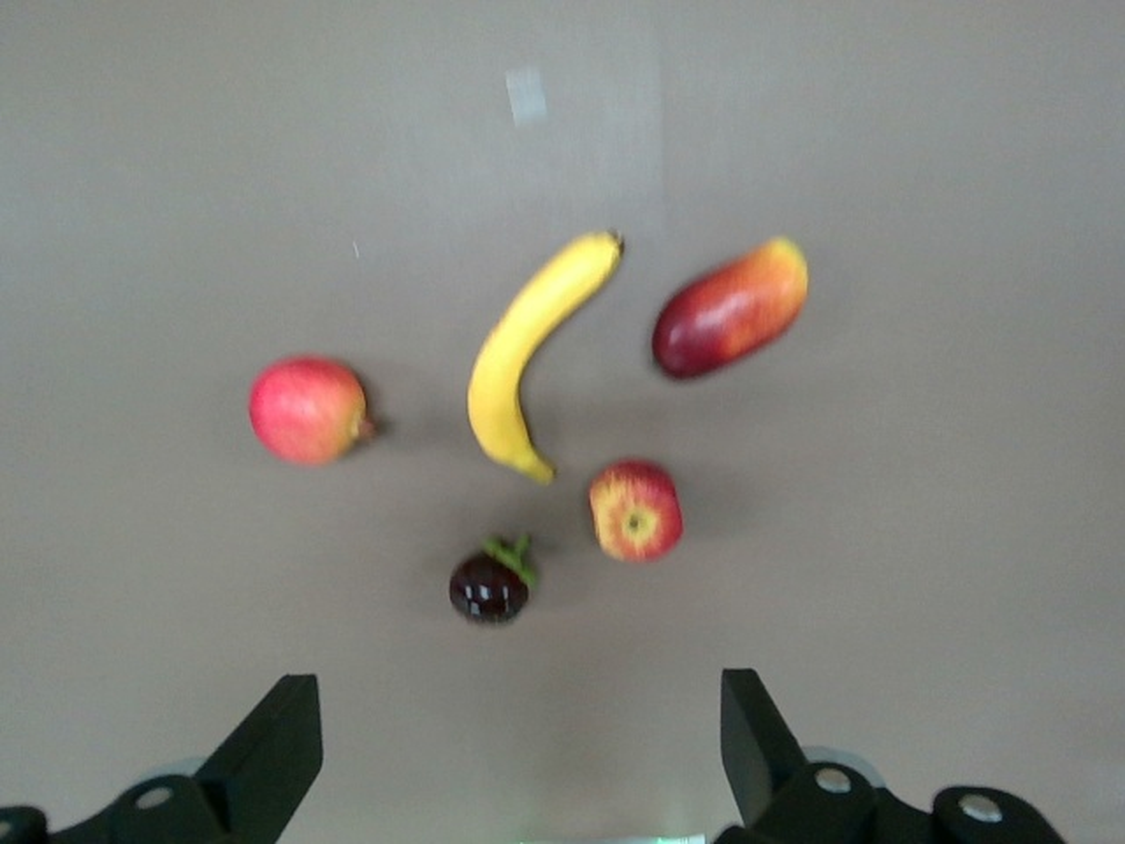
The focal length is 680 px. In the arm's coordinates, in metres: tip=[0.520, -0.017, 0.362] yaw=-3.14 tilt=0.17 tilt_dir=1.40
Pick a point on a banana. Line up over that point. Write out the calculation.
Banana: at (526, 352)
Spot straight below the gripper: (567, 390)
Error right in the picture: about -0.028 m
Error up in the picture: about 0.035 m
Picture right, in the arm's axes = (cos(yaw), sin(yaw)) = (cos(-3.14), sin(-3.14)) = (-1.000, -0.002)
Picture up, in the arm's axes = (-sin(yaw), cos(yaw)) = (0.002, -1.000)
Move = error right * picture right + error up * picture up = -0.028 * (-1.000, -0.002) + 0.035 * (0.002, -1.000) = (0.028, -0.035) m
Goal = tip + move = (0.520, -0.017) + (0.028, -0.035) = (0.548, -0.052) m
Distance to move = sqrt(0.028^2 + (-0.035)^2) = 0.045 m
Already lined up (within 0.02 m)? 0.045 >= 0.02, so no
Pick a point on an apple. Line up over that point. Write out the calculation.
Apple: at (637, 512)
Spot straight below the gripper: (567, 390)
Error right in the picture: about 0.049 m
Error up in the picture: about -0.075 m
Picture right, in the arm's axes = (cos(yaw), sin(yaw)) = (cos(-3.14), sin(-3.14)) = (-1.000, -0.002)
Picture up, in the arm's axes = (-sin(yaw), cos(yaw)) = (0.002, -1.000)
Move = error right * picture right + error up * picture up = 0.049 * (-1.000, -0.002) + (-0.075) * (0.002, -1.000) = (-0.049, 0.075) m
Goal = tip + move = (0.520, -0.017) + (-0.049, 0.075) = (0.471, 0.058) m
Distance to move = sqrt((-0.049)^2 + 0.075^2) = 0.090 m
Already lined up (within 0.02 m)? 0.090 >= 0.02, so no
